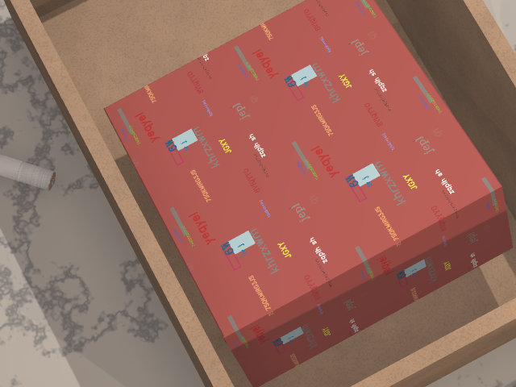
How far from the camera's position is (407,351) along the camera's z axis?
1.09 meters

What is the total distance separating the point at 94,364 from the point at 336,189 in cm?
23.2

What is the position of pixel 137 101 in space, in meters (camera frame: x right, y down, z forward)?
(-0.081, -0.062, 1.050)

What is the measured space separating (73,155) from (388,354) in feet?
0.87

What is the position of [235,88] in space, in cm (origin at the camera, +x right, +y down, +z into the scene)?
(-1.5, -6.9, 103.8)

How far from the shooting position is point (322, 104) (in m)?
1.02

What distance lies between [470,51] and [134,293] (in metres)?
0.29

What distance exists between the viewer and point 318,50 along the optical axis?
103.8cm

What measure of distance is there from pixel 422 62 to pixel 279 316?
0.27m

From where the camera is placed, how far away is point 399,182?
0.98 m

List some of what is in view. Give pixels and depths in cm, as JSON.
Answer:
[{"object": "box", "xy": [311, 181], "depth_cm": 99.1}]

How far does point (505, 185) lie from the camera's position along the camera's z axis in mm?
1099

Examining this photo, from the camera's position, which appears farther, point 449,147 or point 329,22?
point 329,22

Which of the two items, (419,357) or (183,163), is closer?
(419,357)

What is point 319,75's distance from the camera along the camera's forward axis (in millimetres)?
1028

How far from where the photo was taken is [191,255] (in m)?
0.98

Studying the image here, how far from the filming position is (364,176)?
3.229ft

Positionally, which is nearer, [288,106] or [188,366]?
[288,106]
